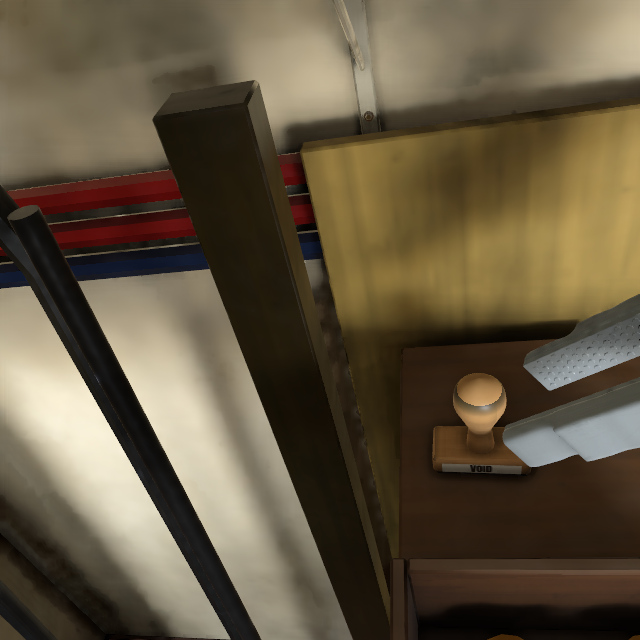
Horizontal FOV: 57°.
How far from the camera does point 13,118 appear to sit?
0.536 m

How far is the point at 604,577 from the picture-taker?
26.6 centimetres

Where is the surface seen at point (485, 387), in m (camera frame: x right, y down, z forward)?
(0.098, 0.040, 0.348)

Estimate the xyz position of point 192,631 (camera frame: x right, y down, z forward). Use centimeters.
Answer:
(-28.9, 70.7, 134.0)

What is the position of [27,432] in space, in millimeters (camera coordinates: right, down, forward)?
(-433, 167, 874)

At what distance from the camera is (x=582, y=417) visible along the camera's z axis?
0.747 feet

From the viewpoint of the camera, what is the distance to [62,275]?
35.1 centimetres

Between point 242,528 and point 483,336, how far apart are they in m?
0.648

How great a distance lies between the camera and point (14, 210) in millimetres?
363

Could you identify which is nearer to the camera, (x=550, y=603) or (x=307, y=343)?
(x=550, y=603)

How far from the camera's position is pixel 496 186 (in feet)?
1.381

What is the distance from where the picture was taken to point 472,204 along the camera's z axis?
432 millimetres

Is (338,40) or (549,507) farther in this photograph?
(338,40)

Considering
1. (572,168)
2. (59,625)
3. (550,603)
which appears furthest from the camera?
(59,625)

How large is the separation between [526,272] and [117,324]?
18.44 inches

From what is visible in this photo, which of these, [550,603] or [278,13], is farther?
[278,13]

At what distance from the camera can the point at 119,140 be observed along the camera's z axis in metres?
0.540

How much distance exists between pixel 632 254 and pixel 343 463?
0.308 meters

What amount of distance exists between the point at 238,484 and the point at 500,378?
1.860ft

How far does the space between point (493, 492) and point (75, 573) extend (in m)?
1.094

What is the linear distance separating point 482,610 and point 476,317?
25.8cm

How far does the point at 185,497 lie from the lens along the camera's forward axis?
48.9 cm

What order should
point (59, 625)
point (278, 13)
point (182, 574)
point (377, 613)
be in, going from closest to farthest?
1. point (278, 13)
2. point (377, 613)
3. point (182, 574)
4. point (59, 625)
